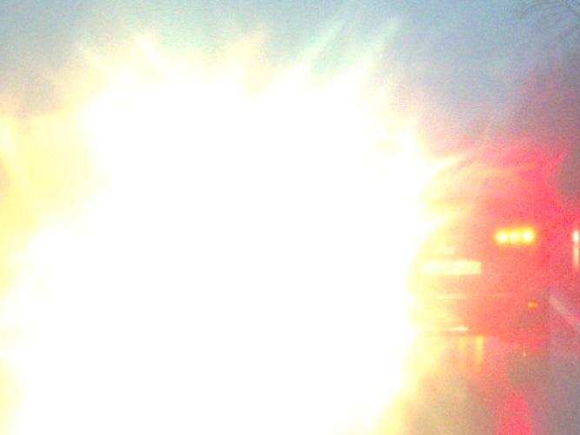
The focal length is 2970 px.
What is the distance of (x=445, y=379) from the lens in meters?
24.7

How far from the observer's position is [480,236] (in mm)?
24645

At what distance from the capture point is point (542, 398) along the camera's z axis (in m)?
24.6

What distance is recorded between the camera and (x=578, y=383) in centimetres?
2460

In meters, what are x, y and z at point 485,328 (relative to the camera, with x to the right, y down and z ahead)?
(1.63, 0.93, 24.79)

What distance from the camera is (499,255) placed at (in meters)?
24.7

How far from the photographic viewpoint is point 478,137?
24.7 metres

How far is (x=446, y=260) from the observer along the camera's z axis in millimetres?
24671

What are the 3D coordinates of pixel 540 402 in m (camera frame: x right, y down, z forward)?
(2.09, 1.54, 24.73)

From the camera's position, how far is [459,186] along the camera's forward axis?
2479 centimetres

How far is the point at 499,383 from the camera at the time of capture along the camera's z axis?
978 inches
